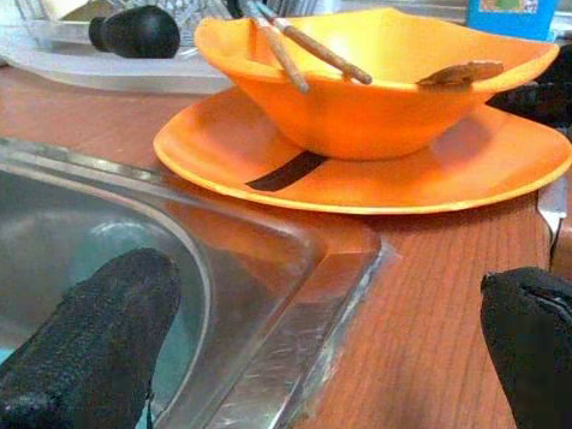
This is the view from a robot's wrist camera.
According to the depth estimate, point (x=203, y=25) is 28.8 centimeters from the camera.
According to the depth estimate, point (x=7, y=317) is 35.1 centimeters from the camera.
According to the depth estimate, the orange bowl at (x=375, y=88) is 19.7 centimeters from the camera.
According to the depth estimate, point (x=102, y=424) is 6.5 centimeters from the camera.
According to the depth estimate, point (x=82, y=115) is 36.8 centimeters from the camera.
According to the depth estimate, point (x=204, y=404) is 13.5 centimeters from the camera.
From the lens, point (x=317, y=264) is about 19.3 centimeters away.
